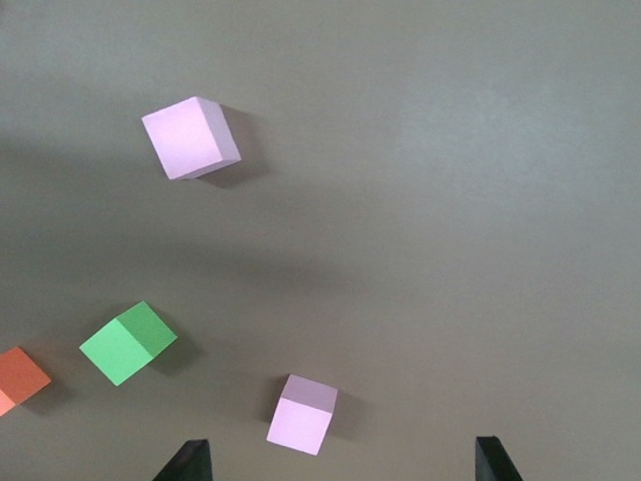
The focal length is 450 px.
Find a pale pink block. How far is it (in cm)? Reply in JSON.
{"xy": [189, 134], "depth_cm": 42.5}
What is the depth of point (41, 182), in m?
0.51
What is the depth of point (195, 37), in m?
0.46
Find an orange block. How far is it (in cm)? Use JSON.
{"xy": [21, 378], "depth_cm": 53.0}
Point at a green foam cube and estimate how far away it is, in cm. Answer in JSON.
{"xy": [128, 343], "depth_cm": 48.6}
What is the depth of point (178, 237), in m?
0.52
